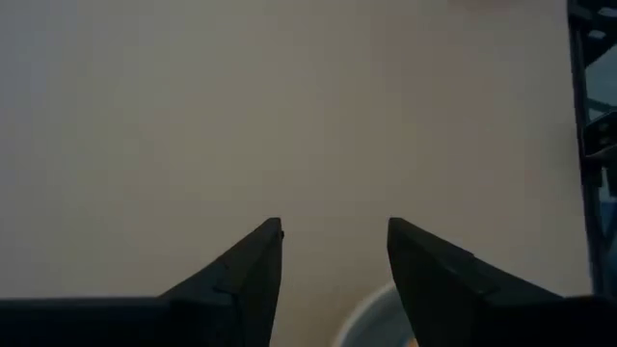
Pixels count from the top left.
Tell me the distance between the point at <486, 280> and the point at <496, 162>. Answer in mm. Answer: 326
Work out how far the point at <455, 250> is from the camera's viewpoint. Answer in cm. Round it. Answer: 8
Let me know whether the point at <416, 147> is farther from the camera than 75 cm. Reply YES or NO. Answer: NO.
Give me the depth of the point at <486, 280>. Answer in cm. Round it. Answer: 6
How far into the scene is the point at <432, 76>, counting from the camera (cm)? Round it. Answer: 38
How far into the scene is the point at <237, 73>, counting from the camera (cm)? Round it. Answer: 35
